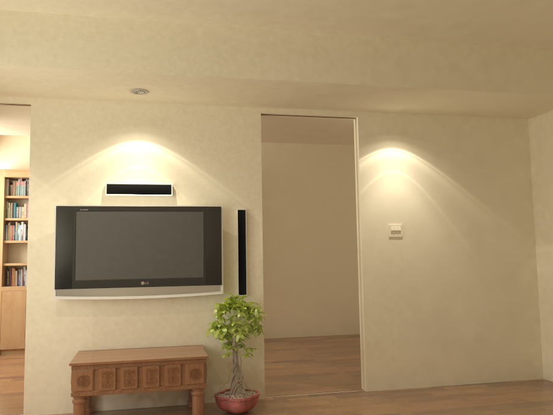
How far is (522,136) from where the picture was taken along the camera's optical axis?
552 centimetres

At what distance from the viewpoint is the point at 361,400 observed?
4.63 m

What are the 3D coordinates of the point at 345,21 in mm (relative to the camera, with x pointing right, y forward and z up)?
(520, 4041, 1401)

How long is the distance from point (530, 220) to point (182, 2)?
399 cm

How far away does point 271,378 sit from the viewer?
17.9 feet

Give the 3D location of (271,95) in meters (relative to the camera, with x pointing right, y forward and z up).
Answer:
(-0.04, 4.52, 0.95)

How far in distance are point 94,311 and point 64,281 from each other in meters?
0.36

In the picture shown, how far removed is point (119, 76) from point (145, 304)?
6.19ft

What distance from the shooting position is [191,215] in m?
4.56

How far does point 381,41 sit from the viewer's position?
14.3 ft

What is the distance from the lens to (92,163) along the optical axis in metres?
4.52

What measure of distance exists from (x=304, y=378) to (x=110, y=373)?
7.22 feet

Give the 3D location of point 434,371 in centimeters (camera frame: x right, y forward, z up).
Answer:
(149, 508, -154)

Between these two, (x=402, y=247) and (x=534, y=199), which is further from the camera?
(x=534, y=199)

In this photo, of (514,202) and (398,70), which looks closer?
(398,70)

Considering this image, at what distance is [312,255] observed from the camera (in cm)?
828

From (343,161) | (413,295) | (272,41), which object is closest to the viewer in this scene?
(272,41)

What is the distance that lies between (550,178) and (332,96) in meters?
2.36

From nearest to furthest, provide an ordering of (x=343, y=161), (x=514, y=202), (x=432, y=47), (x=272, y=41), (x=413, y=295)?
(x=272, y=41), (x=432, y=47), (x=413, y=295), (x=514, y=202), (x=343, y=161)

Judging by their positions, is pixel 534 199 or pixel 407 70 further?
pixel 534 199

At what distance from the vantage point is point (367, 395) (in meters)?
4.76

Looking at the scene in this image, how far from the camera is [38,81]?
404 centimetres

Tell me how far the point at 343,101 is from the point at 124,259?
233cm
